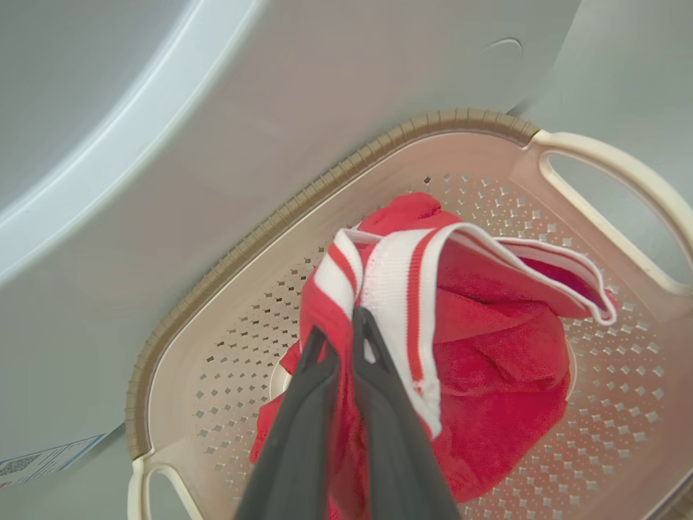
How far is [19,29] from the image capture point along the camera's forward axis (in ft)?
0.335

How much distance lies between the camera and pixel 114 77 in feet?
0.433

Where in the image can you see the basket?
(637, 185)

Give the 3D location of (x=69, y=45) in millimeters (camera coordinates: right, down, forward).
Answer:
(-91, -71, 114)

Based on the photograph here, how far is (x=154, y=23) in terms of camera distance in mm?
124

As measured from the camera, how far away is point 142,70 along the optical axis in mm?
137

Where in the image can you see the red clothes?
(499, 360)

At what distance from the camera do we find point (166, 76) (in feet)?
0.471

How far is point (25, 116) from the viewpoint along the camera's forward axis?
12.4 cm

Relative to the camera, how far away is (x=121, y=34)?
12.1 cm

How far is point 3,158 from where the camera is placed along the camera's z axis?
0.131 metres

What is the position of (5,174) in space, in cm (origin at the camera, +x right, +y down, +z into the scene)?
(-13.6, -3.5, 13.7)
